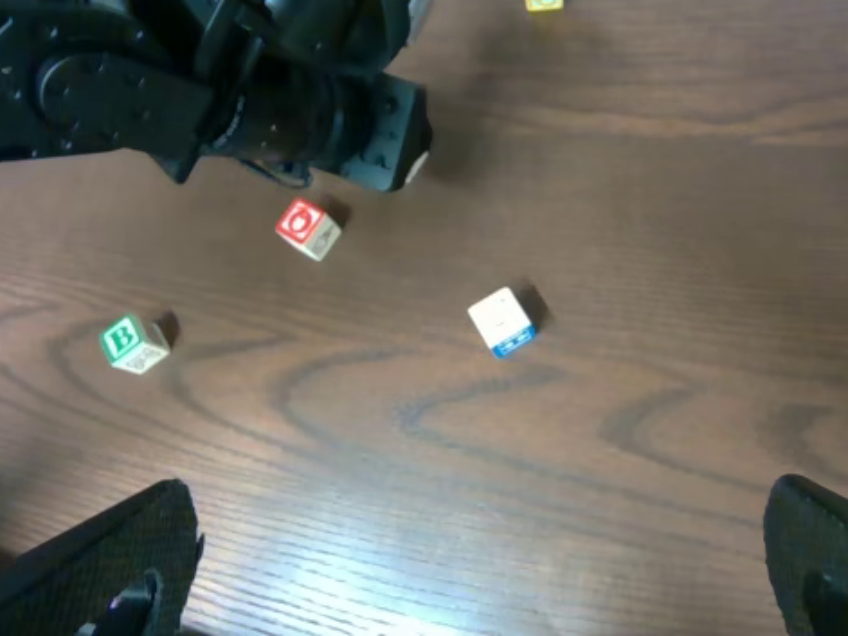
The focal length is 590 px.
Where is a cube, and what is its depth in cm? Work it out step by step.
Position in the image: (306, 229)
Endpoints: (285, 211), (330, 244)
Size in the image = sqrt((330 - 285)^2 + (244 - 211)^2) = 56 px
Actual size: about 4.0 cm
Depth = focal length * actual size / size in the image = 590 * 4.0 / 56 = 42.1 cm
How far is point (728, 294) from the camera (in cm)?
37.5
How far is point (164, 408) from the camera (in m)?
0.433
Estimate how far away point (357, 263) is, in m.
0.438
